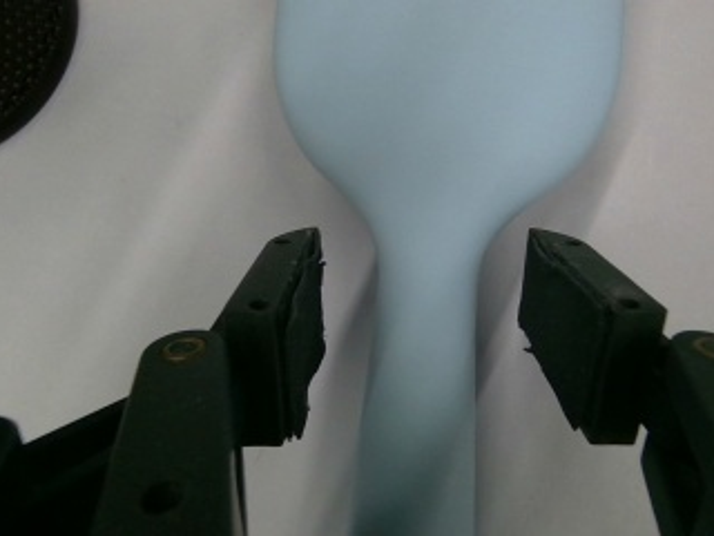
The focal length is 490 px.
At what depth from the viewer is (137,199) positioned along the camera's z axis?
0.136m

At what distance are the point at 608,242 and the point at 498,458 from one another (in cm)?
6.2

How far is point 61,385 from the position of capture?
132mm

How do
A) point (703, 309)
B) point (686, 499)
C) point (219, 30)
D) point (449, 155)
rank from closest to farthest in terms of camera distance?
1. point (686, 499)
2. point (449, 155)
3. point (703, 309)
4. point (219, 30)

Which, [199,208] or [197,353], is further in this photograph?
[199,208]

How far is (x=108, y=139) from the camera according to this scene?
0.139 metres

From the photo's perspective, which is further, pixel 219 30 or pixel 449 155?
pixel 219 30

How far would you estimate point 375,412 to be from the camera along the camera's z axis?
7.8 centimetres

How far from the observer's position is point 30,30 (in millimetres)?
134

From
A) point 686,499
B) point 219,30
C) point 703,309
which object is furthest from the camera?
point 219,30

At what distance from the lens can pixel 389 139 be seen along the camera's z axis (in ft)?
0.245

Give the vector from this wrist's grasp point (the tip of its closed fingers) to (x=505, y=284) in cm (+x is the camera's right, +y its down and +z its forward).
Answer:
(2.0, 0.2, 1.2)

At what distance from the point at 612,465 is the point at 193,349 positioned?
10.5 cm

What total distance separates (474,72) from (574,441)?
9.2 centimetres

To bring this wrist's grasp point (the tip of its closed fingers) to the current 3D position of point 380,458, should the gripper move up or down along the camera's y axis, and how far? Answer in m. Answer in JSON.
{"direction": "down", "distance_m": 0.030}

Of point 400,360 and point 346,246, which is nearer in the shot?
point 400,360

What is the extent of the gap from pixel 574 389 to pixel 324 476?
0.254 feet

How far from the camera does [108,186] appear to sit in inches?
5.42

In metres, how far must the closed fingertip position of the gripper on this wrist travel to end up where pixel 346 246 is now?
0.028

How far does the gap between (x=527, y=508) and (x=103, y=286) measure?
12.3 centimetres

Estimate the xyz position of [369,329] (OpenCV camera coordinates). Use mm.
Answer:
(3, 16, 125)

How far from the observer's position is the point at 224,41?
5.48 inches

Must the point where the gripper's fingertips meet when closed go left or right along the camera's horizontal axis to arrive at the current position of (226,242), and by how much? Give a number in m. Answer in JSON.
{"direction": "left", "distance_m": 0.053}

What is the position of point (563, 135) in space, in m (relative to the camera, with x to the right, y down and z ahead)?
(0.032, -0.021, 0.074)

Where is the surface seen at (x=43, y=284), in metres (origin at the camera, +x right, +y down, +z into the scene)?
(-0.084, 0.005, 0.136)

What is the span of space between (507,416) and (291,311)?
2.87 inches

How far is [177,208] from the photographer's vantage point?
0.135m
